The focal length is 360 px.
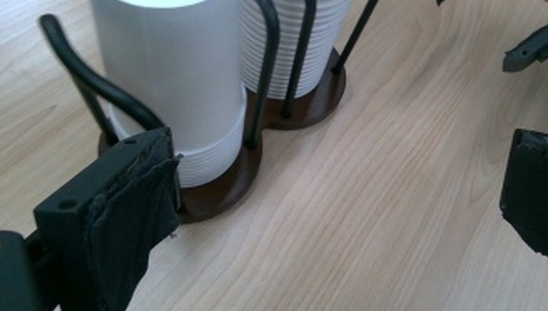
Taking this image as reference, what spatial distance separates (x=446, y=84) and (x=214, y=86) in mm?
254

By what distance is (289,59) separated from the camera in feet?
0.778

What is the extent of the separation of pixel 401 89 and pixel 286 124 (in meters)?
0.123

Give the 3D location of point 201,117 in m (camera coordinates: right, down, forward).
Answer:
(-0.035, -0.019, 0.180)

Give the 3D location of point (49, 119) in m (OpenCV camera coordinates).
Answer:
(-0.155, -0.025, 0.260)

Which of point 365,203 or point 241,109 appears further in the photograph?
point 365,203

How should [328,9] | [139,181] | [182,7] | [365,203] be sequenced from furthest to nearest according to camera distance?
[365,203] → [328,9] → [182,7] → [139,181]

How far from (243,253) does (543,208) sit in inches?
7.24

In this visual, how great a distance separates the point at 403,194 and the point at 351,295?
3.36 inches

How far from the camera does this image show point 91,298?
0.068 metres

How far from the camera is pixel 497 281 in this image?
0.248 m

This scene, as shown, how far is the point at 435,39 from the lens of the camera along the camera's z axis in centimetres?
35.7

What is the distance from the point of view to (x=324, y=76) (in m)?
0.296

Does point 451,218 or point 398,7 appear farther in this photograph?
point 398,7

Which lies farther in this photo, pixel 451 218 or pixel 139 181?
pixel 451 218

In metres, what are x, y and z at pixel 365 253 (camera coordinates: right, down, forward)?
(0.062, 0.066, 0.245)

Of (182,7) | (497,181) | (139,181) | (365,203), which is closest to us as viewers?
(139,181)

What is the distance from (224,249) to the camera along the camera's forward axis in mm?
234

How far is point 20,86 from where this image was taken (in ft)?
0.882

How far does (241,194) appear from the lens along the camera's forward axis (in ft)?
0.798

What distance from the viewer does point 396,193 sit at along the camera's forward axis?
0.269 m

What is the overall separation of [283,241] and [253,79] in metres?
0.118

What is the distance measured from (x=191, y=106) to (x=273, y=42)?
48mm
